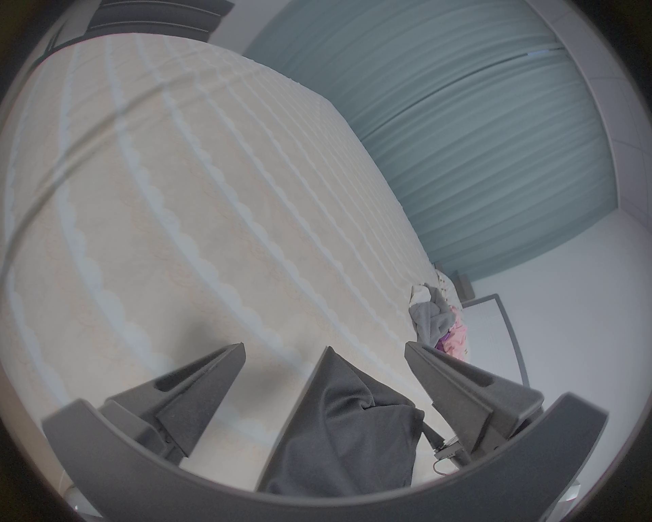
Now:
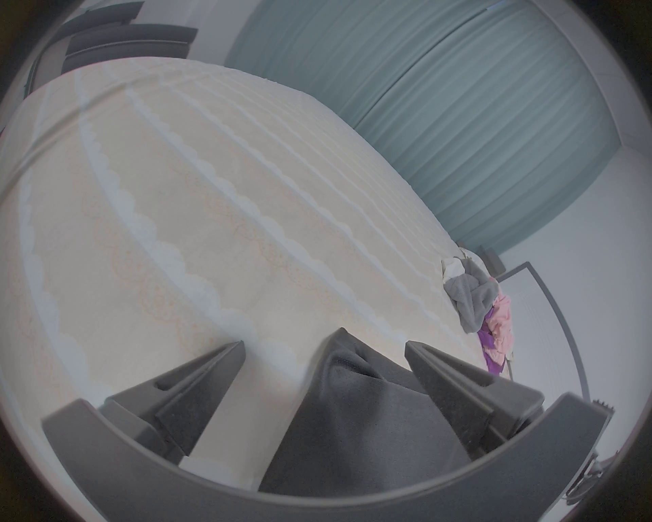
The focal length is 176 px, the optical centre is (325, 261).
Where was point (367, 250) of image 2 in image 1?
[351, 283]
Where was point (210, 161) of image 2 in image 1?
[248, 205]
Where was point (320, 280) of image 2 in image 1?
[318, 308]
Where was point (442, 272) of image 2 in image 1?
[410, 297]
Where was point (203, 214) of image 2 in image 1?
[248, 259]
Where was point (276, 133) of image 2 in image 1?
[296, 164]
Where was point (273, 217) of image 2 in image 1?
[292, 260]
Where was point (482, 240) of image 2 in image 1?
[459, 266]
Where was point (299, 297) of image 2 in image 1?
[305, 320]
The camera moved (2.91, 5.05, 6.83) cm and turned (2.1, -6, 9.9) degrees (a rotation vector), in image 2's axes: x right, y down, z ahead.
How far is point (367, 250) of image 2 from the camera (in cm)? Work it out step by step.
Same point in image 1: (351, 283)
Lens distortion: small
Without the rotation = (351, 283) rotated by (-2.1, 6, -9.9) degrees = (374, 284)
Parallax in y = 284 - 250 = 34 px
Pixels from centre = 284 - 261 = 23 px
Depth = (focal length * move down - pixels from centre * move ahead) / parallax = (176 * 5.05 - 23 * 6.83) / 34 = (888.8 - 157.09) / 34 = 731.71 / 34 = 21.5 cm
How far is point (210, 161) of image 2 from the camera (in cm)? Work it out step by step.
Same point in image 1: (248, 205)
Lens distortion: too large to triangulate
Depth by eye: about 13.4 cm
